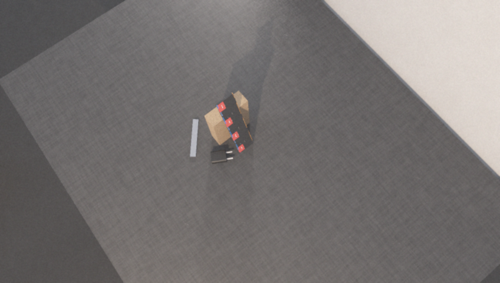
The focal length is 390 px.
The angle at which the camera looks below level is 72 degrees.
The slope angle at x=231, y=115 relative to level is 72 degrees.
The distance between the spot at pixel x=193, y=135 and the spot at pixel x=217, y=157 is 10.1 centimetres.
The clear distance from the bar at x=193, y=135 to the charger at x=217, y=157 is 4.3 centimetres.
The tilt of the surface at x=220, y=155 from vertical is 90 degrees.
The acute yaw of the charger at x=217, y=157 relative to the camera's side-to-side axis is 8 degrees.
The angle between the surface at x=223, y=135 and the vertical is 0 degrees.
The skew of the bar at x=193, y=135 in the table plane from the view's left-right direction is 88 degrees.
